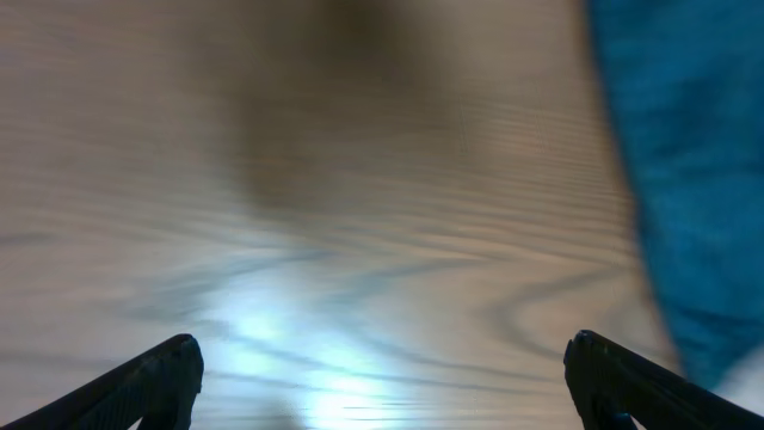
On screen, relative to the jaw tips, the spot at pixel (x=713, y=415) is lower.
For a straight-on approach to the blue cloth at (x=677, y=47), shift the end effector 21.3 centimeters to the right and 5.9 centimeters up.
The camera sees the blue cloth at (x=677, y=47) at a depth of 27.9 centimeters.
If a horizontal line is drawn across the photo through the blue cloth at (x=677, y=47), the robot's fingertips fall below it.
